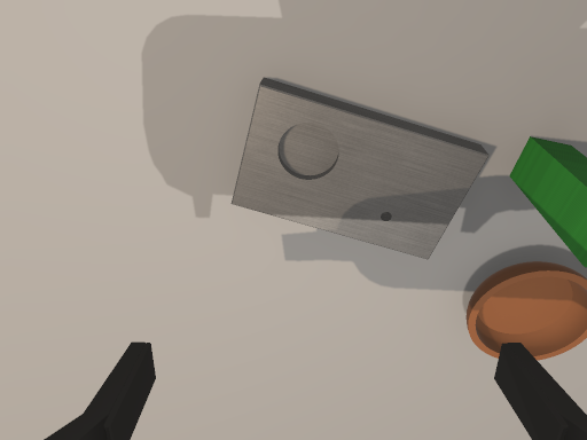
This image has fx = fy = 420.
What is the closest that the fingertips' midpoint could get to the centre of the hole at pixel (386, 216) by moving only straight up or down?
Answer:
approximately 27 millimetres
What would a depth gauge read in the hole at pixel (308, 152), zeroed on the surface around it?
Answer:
approximately 3 millimetres
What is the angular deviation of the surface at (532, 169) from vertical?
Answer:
approximately 0°
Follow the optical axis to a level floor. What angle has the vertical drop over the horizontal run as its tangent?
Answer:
approximately 58°
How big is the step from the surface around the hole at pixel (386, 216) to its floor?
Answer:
approximately 5 millimetres
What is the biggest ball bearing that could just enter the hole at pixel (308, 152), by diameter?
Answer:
approximately 21 millimetres
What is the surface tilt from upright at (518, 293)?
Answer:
approximately 90°
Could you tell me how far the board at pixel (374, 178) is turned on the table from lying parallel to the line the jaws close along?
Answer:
approximately 16°
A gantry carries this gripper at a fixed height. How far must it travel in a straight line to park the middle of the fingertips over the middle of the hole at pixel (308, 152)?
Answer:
approximately 42 millimetres
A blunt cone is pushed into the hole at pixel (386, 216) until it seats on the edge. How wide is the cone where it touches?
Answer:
approximately 4 millimetres
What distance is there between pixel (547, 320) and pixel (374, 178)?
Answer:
approximately 109 millimetres
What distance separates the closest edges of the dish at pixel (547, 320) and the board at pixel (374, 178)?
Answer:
approximately 27 millimetres
